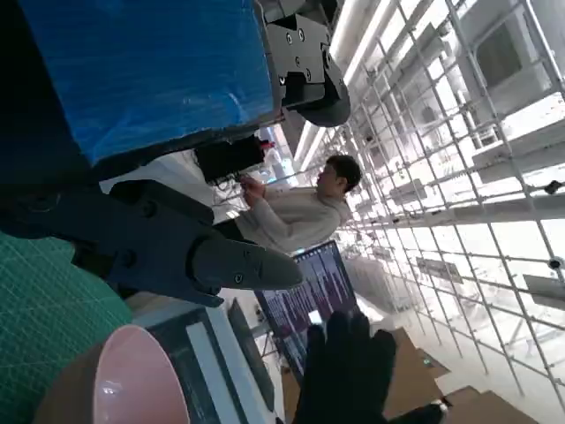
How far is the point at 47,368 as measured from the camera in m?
0.36

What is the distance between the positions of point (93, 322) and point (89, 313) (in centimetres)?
1.4

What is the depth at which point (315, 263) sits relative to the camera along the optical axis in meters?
1.22

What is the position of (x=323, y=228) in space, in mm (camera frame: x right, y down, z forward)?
(204, 68, 1681)

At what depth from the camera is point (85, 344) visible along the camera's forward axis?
17.09 inches

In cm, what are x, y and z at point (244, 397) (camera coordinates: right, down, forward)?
(-11.6, 57.3, 107.4)

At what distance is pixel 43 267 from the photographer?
0.41 meters

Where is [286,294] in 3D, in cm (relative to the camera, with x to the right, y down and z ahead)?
(1.8, 28.1, 121.5)

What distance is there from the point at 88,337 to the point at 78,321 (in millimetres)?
26

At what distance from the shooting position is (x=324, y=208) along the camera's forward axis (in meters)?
1.70

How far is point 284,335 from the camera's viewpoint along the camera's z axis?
121.7 cm

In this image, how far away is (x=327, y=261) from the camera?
1.23m

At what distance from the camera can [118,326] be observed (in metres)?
0.53

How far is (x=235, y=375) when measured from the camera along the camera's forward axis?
3.537ft

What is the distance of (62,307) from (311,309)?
0.92 m

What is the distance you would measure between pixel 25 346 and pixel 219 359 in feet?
2.67

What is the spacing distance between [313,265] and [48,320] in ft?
3.02
